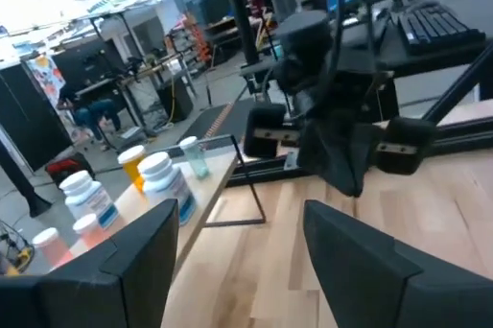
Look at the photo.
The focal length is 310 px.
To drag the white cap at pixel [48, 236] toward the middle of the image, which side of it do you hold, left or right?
right
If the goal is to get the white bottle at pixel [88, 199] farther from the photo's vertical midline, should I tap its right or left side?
right
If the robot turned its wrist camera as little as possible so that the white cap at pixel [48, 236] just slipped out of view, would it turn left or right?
right
